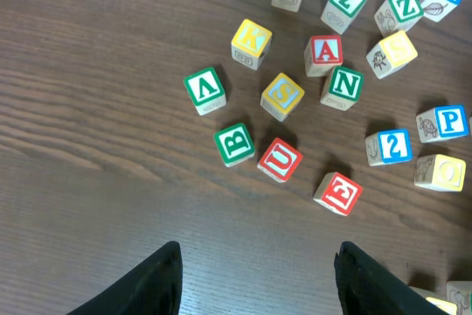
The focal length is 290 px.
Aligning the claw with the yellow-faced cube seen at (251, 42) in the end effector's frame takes 0.5 centimetres left and 5.2 centimetres up.
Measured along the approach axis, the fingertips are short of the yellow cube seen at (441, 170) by 16.0 centimetres.
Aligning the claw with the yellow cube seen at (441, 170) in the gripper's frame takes 17.3 centimetres right and 5.4 centimetres down.
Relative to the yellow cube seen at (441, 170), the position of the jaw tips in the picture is lower.
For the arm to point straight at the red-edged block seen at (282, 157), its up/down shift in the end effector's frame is 4.1 centimetres down.
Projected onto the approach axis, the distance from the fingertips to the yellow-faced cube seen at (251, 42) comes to 21.7 centimetres.
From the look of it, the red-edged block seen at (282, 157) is 25.6 centimetres from the camera.
